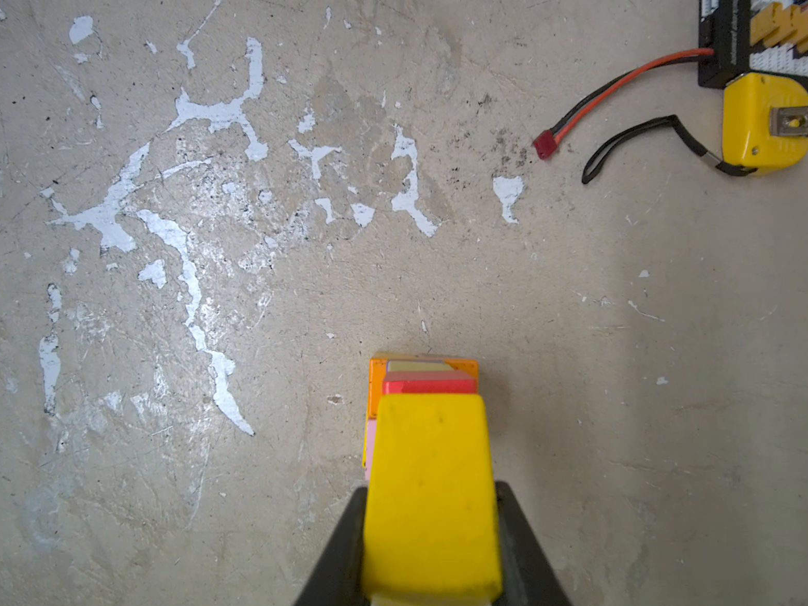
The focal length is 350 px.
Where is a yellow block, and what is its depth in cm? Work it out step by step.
Location: (430, 522)
Edges: (367, 503), (496, 503)
Span in the image = 496 − 367 = 129 px
Physical span ≈ 3.0 cm
Depth = focal length × physical span ÷ span in the image = 350 × 3.0 ÷ 129 = 8.1 cm
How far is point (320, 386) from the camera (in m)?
0.22
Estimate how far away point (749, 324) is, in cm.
25.6
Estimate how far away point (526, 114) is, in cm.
23.8
